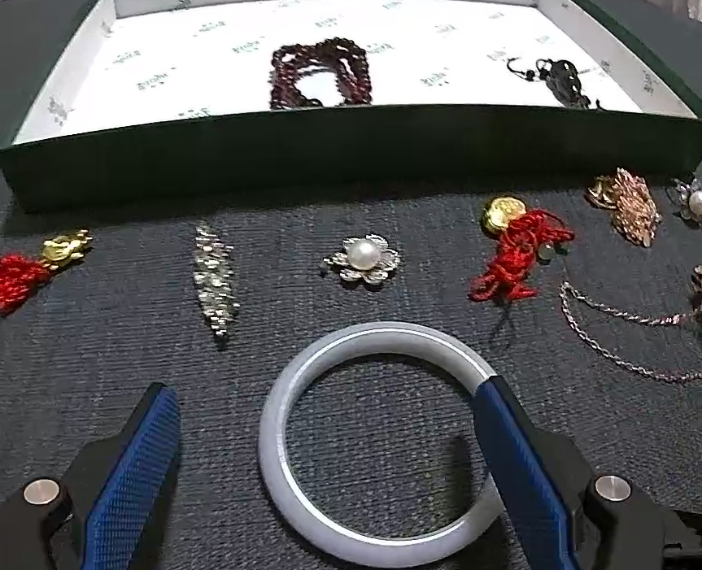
[request] Which is farther away in this picture, the point at [528, 21] or the point at [212, 515]?
[reply] Out of the point at [528, 21] and the point at [212, 515], the one further from the camera is the point at [528, 21].
[request] If I drew a straight line from the point at [446, 369] to the point at [544, 315], how long would it be?
[reply] Between the point at [446, 369] and the point at [544, 315], the distance is 1.7 in.
[request] The point at [10, 245] to the point at [641, 465], how far?
[reply] A string stretched from the point at [10, 245] to the point at [641, 465] would measure 9.3 in.
[request] How far off is the point at [10, 245] from whoever took this picture?
[reply] Relative to the camera, the point at [10, 245] sits at a depth of 6.4 in.
[request] i need the depth for the point at [494, 322]
[reply] From the lens, the point at [494, 322] is about 6.2 in away.
[request] How much is the distance from the point at [212, 515] to the point at [528, 21]?
[reply] The segment joining the point at [212, 515] and the point at [528, 21] has a length of 14.3 in.
[request] How far does the camera sit from the point at [544, 315]?
[reply] The point at [544, 315] lies at roughly 6.3 in from the camera.
[request] Checking: how far is the point at [641, 465] from my camera right now?
[reply] Relative to the camera, the point at [641, 465] sits at a depth of 5.0 in.
